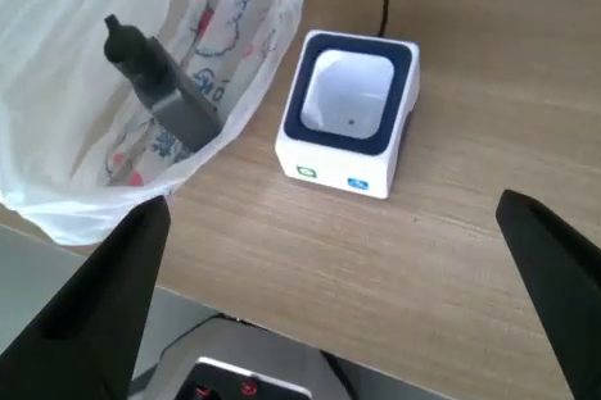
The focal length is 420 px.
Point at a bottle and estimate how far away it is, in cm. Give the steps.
Pixel: (171, 96)
Opposite edges: (137, 96), (176, 64)
Size in pixels = √((176 − 137)² + (96 − 64)²) = 50 px
True size ≈ 3.9 cm
Distance = focal length × true size ÷ size in pixels = 420 × 3.9 ÷ 50 = 32.8 cm
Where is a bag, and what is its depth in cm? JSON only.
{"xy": [76, 154], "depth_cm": 42.5}
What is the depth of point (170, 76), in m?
0.321
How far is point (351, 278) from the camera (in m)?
0.352
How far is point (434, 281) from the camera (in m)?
0.337
